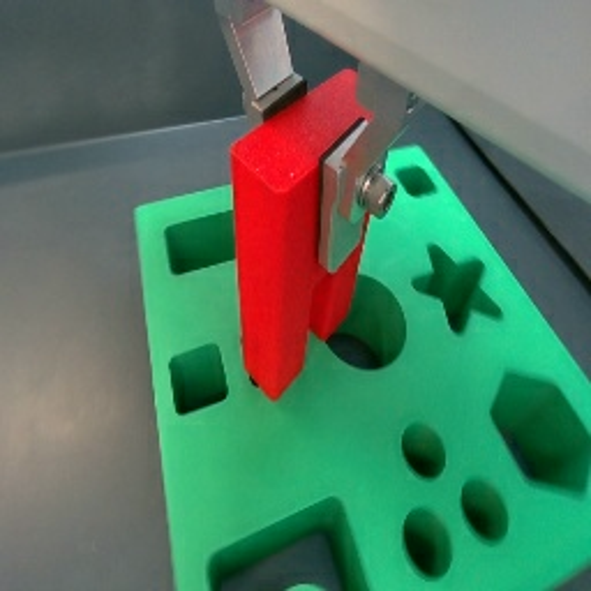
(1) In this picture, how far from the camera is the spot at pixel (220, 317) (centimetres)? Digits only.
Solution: 20.4
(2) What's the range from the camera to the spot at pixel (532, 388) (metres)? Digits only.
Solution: 0.204
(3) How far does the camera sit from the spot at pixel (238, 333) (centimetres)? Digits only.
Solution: 19.9
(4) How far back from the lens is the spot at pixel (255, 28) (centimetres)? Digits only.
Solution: 11.6
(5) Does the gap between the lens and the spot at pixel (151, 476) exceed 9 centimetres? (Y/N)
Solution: Y
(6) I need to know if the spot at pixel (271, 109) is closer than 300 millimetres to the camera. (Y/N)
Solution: Y
